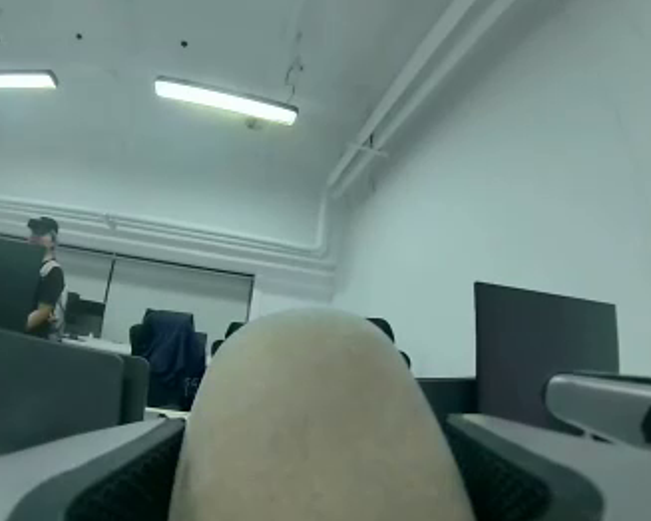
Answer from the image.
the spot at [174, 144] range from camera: 323 centimetres
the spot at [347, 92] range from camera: 262 centimetres
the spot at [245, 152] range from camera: 345 centimetres
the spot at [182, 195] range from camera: 318 centimetres
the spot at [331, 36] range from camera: 207 centimetres
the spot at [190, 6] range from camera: 179 centimetres
